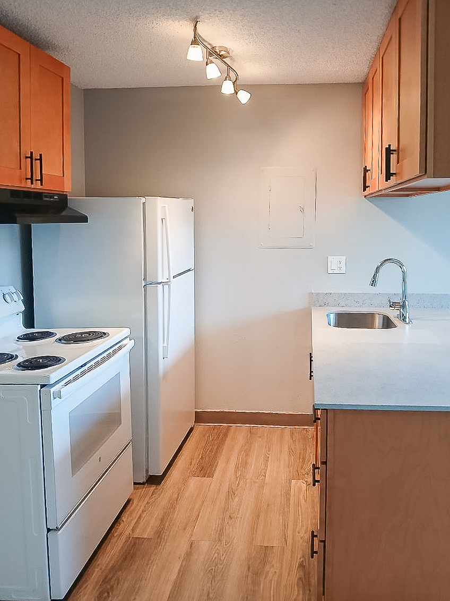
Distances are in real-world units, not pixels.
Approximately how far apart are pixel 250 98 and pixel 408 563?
309 centimetres

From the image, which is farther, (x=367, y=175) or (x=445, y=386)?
(x=367, y=175)

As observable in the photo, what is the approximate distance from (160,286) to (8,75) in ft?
4.21

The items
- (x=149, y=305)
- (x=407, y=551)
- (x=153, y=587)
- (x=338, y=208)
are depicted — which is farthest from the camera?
(x=338, y=208)

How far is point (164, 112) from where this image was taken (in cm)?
431

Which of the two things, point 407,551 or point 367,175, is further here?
point 367,175

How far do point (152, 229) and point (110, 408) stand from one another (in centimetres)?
99

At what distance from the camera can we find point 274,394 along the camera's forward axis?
447 cm

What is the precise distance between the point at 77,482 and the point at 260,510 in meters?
1.06

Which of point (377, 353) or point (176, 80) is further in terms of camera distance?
point (176, 80)

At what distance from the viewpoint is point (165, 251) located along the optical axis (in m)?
3.54

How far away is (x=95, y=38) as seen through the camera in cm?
304

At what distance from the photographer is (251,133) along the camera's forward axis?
427cm

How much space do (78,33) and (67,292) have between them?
1310 millimetres

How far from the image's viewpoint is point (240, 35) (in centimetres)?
300

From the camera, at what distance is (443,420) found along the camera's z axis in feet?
6.72

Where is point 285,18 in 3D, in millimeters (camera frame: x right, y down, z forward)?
(253, -1174, 2736)

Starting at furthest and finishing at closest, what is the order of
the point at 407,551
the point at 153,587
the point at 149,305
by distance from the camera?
the point at 149,305, the point at 153,587, the point at 407,551

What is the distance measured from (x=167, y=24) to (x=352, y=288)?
211 centimetres

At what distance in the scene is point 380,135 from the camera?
10.3ft

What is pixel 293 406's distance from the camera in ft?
14.6

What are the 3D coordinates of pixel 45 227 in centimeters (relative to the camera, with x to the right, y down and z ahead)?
(-96, -39, 351)

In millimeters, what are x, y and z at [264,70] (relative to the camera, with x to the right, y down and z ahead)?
(225, -1323, 3789)
